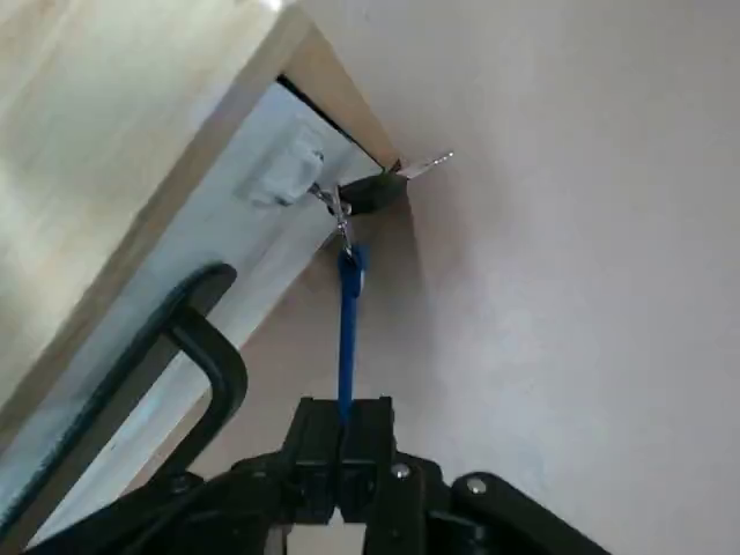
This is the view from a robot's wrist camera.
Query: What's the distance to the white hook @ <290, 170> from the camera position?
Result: Around 12.5 cm
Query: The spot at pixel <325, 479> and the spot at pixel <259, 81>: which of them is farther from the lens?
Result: The spot at pixel <325, 479>
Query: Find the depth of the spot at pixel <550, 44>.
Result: Around 25.7 cm
